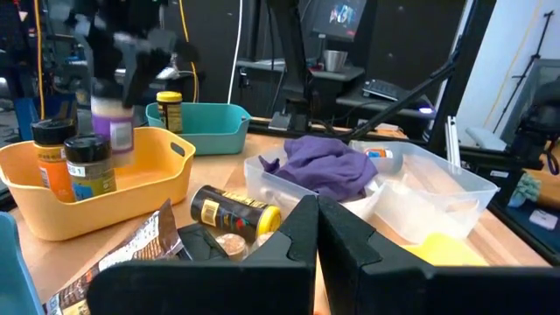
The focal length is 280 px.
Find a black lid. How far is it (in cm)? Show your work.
Position in the image: (53, 130)
Opposite edges: (53, 119), (55, 145)
Apparent span = √((55 − 53)² + (145 − 119)²) = 26 px
Physical span ≈ 3.2 cm
Distance = focal length × physical span ÷ apparent span = 280 × 3.2 ÷ 26 = 34.5 cm
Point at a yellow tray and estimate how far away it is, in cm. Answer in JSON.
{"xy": [141, 191], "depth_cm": 35.7}
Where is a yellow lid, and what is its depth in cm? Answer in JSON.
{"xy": [168, 96], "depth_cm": 56.9}
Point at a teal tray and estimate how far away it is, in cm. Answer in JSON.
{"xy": [214, 122], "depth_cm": 68.9}
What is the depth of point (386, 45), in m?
2.53
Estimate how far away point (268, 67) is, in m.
1.07
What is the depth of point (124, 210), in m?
0.35
